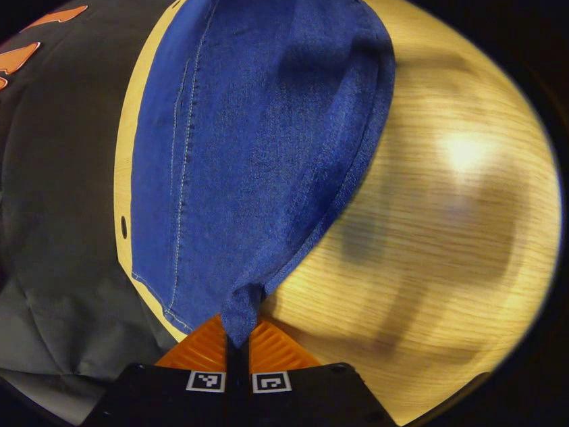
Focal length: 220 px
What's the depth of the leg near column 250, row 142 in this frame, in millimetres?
130 mm.
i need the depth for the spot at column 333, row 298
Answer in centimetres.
11 cm.
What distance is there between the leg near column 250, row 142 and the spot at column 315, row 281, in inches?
4 in.
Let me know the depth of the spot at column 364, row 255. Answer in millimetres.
101 mm.
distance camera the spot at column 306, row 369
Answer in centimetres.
7 cm.
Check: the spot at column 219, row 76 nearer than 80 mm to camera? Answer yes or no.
No.
